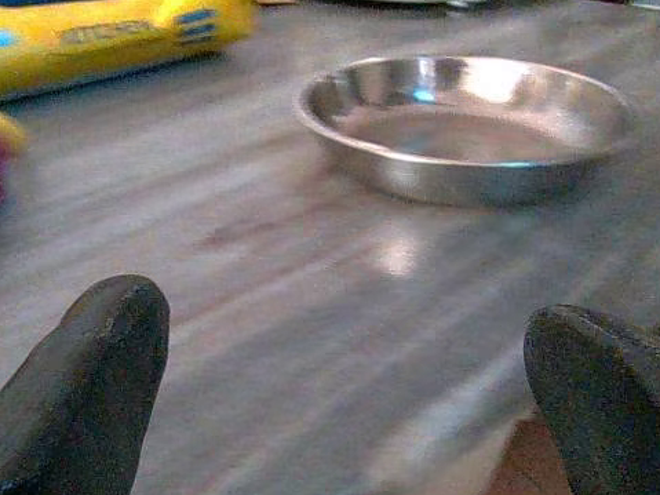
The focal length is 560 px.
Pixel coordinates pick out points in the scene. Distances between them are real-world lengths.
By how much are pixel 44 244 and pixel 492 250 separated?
16.2 cm

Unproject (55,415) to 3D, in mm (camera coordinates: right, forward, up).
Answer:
(-31, 60, -19)

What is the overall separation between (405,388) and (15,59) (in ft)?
0.995

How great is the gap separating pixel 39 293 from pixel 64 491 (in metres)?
0.135

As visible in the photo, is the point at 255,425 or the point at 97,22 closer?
the point at 255,425

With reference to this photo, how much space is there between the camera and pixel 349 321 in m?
0.165

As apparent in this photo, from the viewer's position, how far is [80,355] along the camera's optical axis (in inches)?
2.72

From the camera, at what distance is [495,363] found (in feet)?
0.493

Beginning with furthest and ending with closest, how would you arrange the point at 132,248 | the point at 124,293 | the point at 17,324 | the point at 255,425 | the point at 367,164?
1. the point at 367,164
2. the point at 132,248
3. the point at 17,324
4. the point at 255,425
5. the point at 124,293

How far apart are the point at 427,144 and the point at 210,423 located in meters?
0.188

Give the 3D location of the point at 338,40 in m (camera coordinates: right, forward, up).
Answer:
(0.007, 0.482, 0.174)

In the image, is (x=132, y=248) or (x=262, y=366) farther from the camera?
(x=132, y=248)

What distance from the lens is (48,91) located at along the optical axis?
351mm

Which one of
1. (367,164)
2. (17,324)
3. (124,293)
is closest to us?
(124,293)

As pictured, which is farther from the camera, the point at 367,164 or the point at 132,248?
the point at 367,164

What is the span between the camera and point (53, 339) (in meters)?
0.072

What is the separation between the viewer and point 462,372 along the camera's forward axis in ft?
0.482

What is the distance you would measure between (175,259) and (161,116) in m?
0.156

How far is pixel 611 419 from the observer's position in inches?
2.97

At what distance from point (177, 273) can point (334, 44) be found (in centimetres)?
34.0

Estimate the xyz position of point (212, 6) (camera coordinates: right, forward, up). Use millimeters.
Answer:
(-83, 399, 170)

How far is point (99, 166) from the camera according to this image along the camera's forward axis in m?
0.266

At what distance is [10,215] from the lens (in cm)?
22.1
